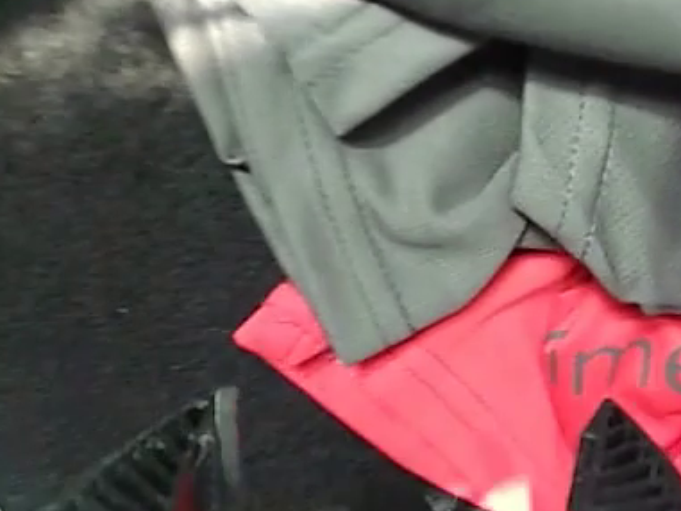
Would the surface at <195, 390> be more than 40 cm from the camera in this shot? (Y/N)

N.

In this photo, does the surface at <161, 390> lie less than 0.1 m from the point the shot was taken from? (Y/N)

N.

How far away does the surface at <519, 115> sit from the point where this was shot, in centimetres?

Approx. 16.8 cm.

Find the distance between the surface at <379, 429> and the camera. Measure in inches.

Approx. 7.0 in.

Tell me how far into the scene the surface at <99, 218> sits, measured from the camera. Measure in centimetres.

Approx. 17.0 cm.

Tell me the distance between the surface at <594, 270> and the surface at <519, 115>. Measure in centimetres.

Approx. 3.5 cm.

